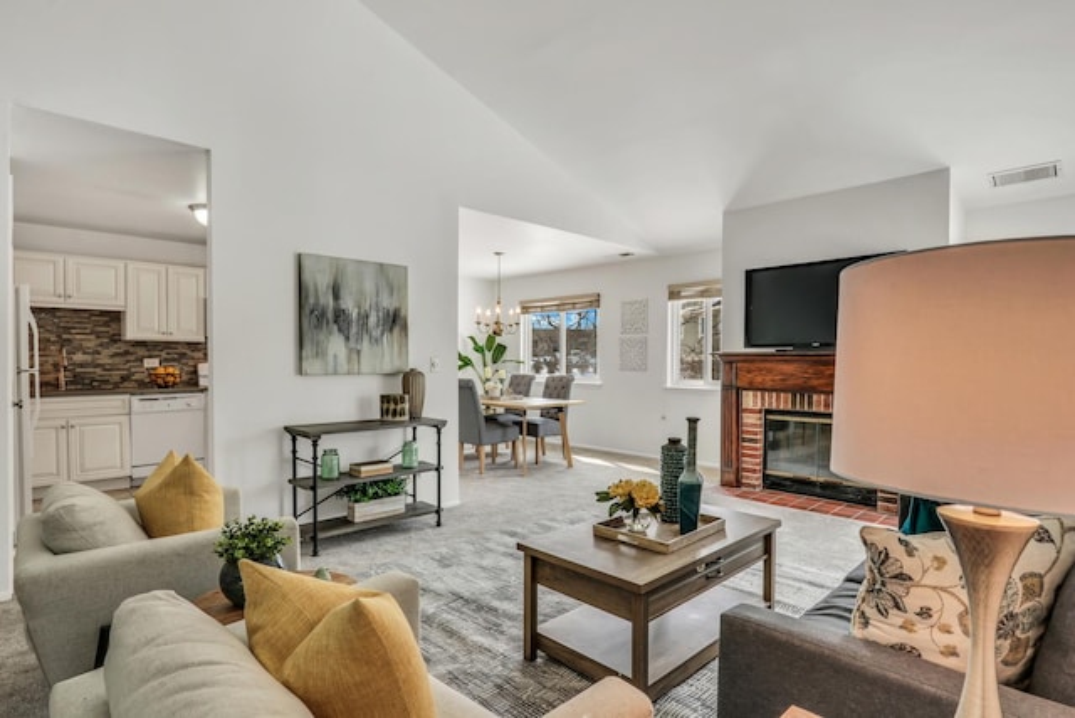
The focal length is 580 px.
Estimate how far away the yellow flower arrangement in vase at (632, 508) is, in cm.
230.9
